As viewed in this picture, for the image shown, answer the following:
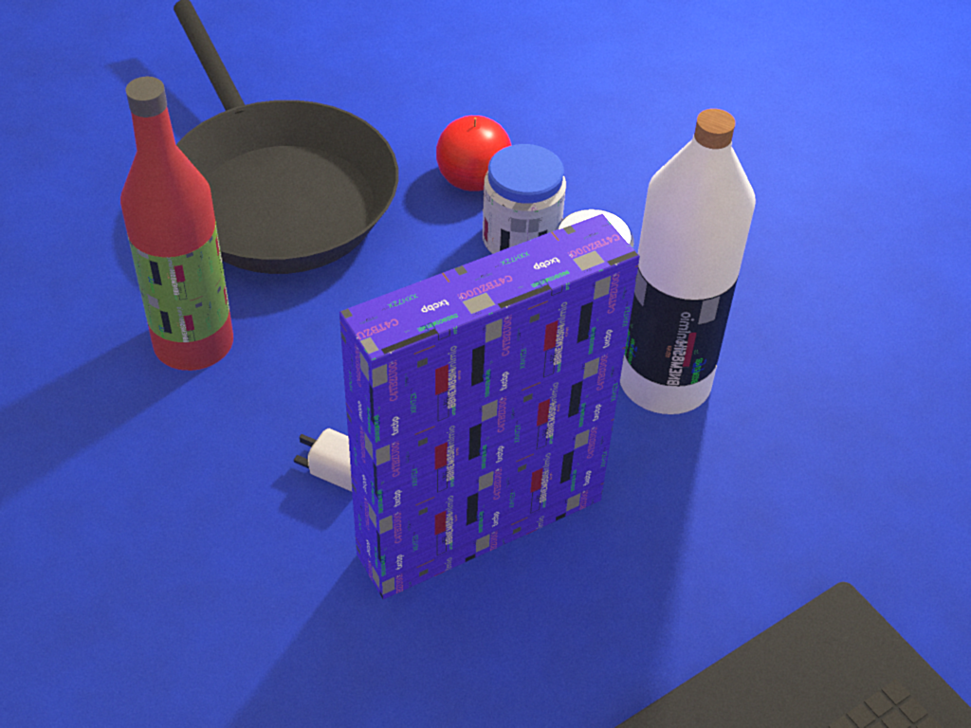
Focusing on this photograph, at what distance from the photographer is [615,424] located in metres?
1.298

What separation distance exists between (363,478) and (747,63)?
0.824m

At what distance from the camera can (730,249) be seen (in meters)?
1.155

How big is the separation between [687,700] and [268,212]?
66.7 centimetres

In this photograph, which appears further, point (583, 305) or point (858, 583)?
point (858, 583)

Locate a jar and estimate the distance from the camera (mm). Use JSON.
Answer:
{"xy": [522, 195], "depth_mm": 1355}

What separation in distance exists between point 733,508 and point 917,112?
2.008ft

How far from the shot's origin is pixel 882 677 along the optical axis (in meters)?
1.125

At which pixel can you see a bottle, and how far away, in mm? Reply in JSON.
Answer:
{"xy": [174, 240], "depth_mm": 1197}

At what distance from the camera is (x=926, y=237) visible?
147.1 centimetres

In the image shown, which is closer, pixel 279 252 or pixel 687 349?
pixel 687 349

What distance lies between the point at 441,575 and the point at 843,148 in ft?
2.311

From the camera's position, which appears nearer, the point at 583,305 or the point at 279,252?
the point at 583,305

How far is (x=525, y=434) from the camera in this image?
110.1 centimetres

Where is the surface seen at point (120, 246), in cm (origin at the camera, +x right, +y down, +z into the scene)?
(-36.7, -11.8, 142.7)

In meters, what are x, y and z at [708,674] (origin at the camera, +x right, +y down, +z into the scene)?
(0.177, 0.246, 1.122)

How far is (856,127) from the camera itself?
1582mm

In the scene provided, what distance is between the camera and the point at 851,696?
111.3cm

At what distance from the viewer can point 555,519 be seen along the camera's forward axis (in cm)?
122.3
